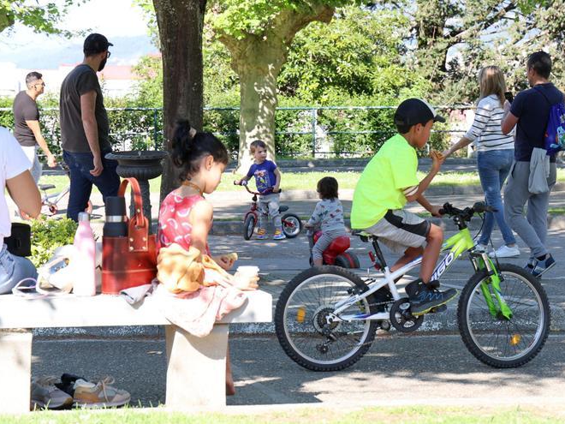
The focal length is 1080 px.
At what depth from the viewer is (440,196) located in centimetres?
1946

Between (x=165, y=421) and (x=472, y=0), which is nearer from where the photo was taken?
(x=165, y=421)

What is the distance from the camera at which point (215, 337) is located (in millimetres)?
5601

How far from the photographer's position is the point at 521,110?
1019cm

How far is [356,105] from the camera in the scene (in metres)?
32.9

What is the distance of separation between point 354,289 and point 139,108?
24111mm

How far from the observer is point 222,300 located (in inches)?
220

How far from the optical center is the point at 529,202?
1047 cm

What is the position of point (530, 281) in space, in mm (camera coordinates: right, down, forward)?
(1665, 466, 7296)

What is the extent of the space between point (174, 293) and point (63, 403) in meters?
0.90

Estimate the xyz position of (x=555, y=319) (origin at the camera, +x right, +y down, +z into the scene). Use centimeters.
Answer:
(211, 84, 842)

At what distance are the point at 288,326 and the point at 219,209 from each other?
10504 millimetres

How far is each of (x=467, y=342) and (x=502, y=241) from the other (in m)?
6.65

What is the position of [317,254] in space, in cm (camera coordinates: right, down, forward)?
(32, 40, 1006)

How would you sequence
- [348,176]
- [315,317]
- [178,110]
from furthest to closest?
[348,176], [178,110], [315,317]

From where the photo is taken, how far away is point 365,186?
7.25m

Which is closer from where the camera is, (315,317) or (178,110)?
(315,317)

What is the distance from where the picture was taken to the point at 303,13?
23997mm

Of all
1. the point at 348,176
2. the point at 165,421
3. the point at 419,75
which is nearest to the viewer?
the point at 165,421

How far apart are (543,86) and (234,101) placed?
24287 millimetres

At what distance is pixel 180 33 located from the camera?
30.6 feet

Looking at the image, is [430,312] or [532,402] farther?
[430,312]

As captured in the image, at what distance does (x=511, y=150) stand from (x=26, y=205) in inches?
265
